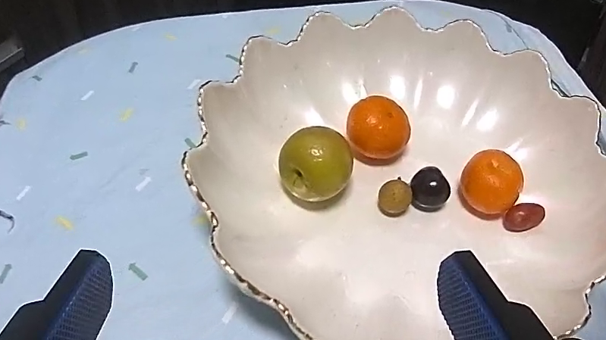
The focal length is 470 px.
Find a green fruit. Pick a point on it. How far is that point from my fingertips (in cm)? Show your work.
Where the fingertips would meet: at (271, 250), depth ~ 13.1 cm
Green fruit: at (315, 161), depth ~ 28.1 cm
Ahead = object depth - fingertip depth = 28.1 - 13.1 = 15.0 cm
Right of the fingertips ~ 2.6 cm
Down from the fingertips ~ -1.5 cm
Distance = sqrt(ahead**2 + right**2 + down**2) = sqrt(15.0**2 + 2.6**2 + (-1.5)**2) = 15.3 cm
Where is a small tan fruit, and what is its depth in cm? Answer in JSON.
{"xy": [394, 196], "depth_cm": 28.7}
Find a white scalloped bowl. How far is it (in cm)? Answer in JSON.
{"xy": [341, 297], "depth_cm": 25.5}
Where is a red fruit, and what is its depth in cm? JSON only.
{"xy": [522, 215], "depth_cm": 27.5}
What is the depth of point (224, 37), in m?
0.45
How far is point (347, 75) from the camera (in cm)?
36.4
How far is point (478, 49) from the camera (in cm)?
34.5
